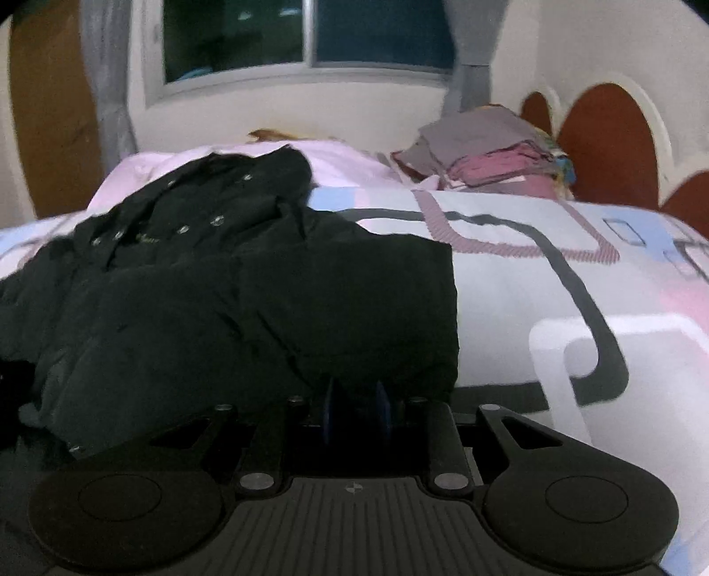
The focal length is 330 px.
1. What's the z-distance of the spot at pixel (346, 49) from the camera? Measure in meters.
Approximately 1.267 meters
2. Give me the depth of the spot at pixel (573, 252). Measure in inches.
Approximately 11.9 inches
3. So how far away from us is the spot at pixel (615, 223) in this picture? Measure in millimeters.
Approximately 377 millimeters
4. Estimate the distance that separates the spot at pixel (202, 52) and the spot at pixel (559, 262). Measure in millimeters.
Approximately 1814 millimeters
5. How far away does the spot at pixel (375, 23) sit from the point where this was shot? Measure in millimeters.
Approximately 1179 millimeters
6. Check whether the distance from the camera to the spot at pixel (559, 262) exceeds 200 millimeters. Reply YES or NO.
YES
